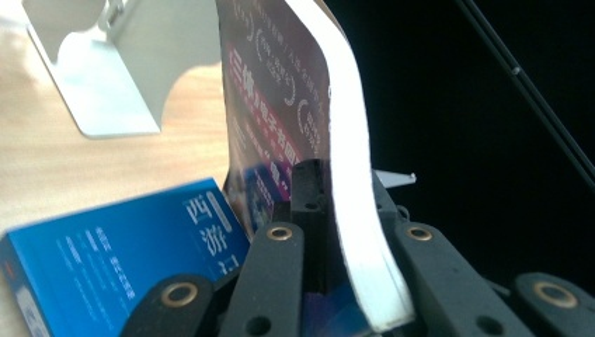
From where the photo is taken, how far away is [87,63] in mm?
332

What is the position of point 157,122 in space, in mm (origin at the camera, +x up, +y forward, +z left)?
(54, 360, 167)

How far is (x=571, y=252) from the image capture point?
991mm

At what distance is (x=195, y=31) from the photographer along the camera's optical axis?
12.30 inches

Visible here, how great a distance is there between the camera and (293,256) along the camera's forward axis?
65 millimetres

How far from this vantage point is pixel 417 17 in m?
1.101

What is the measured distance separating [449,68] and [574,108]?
0.382 metres

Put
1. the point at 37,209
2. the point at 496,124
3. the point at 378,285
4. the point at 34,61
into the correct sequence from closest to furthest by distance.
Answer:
the point at 378,285, the point at 37,209, the point at 34,61, the point at 496,124

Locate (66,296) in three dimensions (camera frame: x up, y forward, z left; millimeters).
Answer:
(-79, 185, 142)

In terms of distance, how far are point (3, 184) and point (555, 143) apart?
127.4 centimetres

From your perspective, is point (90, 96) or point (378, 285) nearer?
point (378, 285)

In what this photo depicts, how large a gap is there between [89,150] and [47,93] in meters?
0.067

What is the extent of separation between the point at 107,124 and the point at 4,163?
94mm

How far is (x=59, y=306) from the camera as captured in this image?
0.181 m

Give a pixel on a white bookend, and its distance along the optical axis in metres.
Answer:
(115,77), 0.351 metres

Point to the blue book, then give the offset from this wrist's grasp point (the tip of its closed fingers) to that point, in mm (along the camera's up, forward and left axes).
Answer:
[119,256], offset (-56, 105, 138)

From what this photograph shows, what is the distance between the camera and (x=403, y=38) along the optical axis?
1.142 m

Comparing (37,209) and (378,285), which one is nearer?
(378,285)

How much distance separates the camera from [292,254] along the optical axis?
6.6 cm

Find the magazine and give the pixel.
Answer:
(281, 106)
